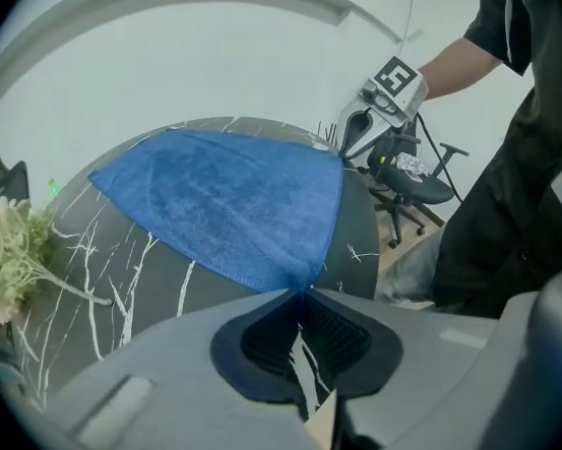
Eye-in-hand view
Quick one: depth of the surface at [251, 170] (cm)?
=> Roughly 22.5 centimeters.
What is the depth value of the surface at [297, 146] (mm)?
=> I'd estimate 294 millimeters.
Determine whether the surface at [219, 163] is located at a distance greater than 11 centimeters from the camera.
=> yes
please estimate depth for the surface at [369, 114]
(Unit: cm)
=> The depth is 20.5 centimeters.
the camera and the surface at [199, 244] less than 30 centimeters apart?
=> yes
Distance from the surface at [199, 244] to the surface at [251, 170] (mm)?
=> Around 137 millimeters, point to point.
